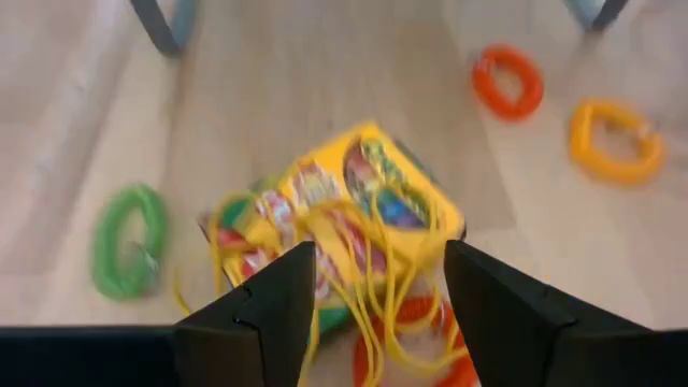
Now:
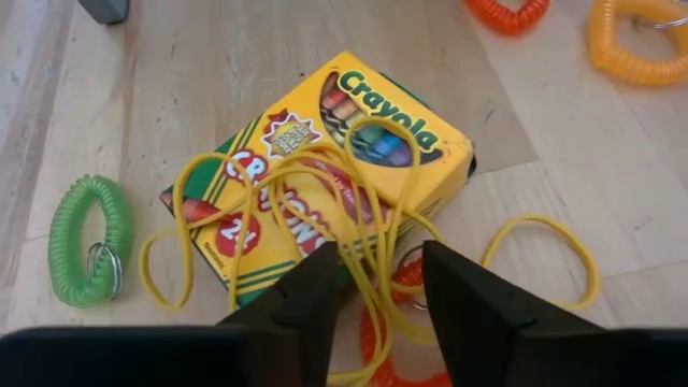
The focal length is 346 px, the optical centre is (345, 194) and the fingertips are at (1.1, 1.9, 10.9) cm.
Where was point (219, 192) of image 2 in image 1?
[248, 225]
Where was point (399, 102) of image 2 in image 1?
[408, 173]
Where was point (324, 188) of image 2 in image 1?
[338, 238]
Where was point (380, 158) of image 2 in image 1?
[388, 219]
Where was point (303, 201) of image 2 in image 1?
[319, 246]
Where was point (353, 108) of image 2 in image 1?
[370, 171]
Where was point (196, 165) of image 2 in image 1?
[230, 197]
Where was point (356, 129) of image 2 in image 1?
[372, 192]
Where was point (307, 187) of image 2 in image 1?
[324, 234]
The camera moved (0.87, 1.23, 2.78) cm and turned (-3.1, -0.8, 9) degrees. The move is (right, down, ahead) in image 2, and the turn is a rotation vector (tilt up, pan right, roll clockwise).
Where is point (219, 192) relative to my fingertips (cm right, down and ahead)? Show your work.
Match in image 1: (248, 225)
Lens distortion: small
Corrected for the turn = (248, 225) rotated by (3.1, 0.8, -9) degrees = (258, 220)
Disparity in x = 258 − 219 = 39 px
Pixels from centre = 258 − 345 = -87 px
Depth = (focal length × move right − pixels from centre × move ahead) / disparity = (346 × 0.87 − (-87) × 2.78) / 39 = (301.02 − (-241.86)) / 39 = 542.88 / 39 = 13.9 cm
Right of the camera = (x − centre x) × depth / focal length = (219 − 345) × 13.9 / 346 = -5.1 cm
Down from the camera = (y − centre y) × depth / focal length = (192 − 194) × 13.9 / 346 = -0.1 cm
From the fingertips = (right, down, depth) − fingertips = (-5.1, -0.1, 13.9) − (1.1, 1.9, 10.9) = (-6.2, -2.0, 3.0) cm
Is that point where the fingertips would close? no
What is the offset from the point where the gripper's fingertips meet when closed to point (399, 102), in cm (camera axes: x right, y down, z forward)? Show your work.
Match in image 1: (408, 173)
Lens distortion: small
Corrected for the turn = (408, 173) rotated by (3.1, 0.8, -9) degrees = (408, 144)
Disparity in y = 144 − 102 = 42 px
Pixels from centre = 144 − 194 = -50 px
Depth = (focal length × move down − pixels from centre × move ahead) / disparity = (346 × 1.23 − (-50) × 2.78) / 42 = (425.58 − (-139)) / 42 = 564.58 / 42 = 13.4 cm
Right of the camera = (x − centre x) × depth / focal length = (399 − 345) × 13.4 / 346 = 2.1 cm
Down from the camera = (y − centre y) × depth / focal length = (102 − 194) × 13.4 / 346 = -3.6 cm
From the fingertips = (right, down, depth) − fingertips = (2.1, -3.6, 13.4) − (1.1, 1.9, 10.9) = (1.0, -5.5, 2.5) cm
Is that point where the fingertips would close? no
